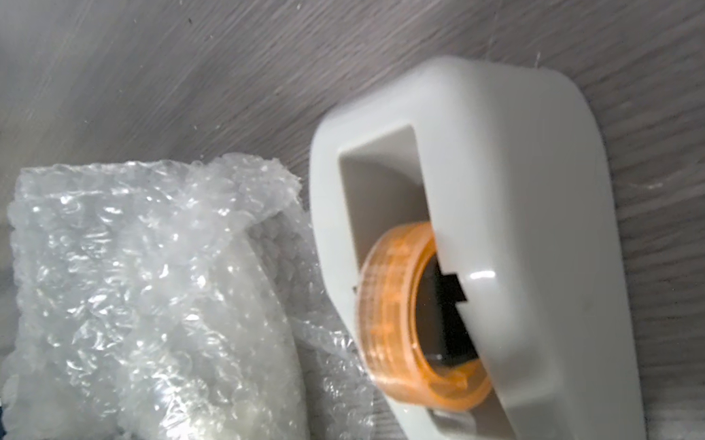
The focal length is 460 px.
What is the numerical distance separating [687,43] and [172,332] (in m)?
0.169

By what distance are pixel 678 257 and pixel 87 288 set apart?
17.9cm

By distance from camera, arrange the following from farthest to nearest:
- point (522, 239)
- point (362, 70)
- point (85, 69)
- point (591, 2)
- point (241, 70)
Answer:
1. point (85, 69)
2. point (241, 70)
3. point (362, 70)
4. point (591, 2)
5. point (522, 239)

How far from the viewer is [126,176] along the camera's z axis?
168 millimetres

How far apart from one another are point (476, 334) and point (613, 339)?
3.6 centimetres

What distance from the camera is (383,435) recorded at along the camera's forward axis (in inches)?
7.04

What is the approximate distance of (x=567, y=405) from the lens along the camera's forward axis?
0.273 feet

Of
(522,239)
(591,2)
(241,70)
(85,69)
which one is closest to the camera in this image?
(522,239)

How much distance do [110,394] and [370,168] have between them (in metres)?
0.126

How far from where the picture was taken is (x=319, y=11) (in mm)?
176

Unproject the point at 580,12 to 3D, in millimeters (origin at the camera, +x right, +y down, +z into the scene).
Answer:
(56, -48, 104)

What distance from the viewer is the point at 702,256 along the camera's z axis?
8.9cm

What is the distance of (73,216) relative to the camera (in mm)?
170

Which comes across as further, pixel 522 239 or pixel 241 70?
pixel 241 70

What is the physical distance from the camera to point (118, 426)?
0.175 metres

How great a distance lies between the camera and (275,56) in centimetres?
19.9

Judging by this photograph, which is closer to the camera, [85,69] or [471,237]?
[471,237]

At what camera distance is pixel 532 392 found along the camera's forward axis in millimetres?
84

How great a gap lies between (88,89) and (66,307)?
0.821 feet

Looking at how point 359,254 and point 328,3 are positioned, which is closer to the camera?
point 359,254

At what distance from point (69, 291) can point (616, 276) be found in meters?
0.171

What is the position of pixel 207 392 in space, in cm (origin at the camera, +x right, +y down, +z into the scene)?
(-4.7, 5.6, 17.0)

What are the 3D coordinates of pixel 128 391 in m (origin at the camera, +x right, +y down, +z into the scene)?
(-0.072, 0.054, 0.171)
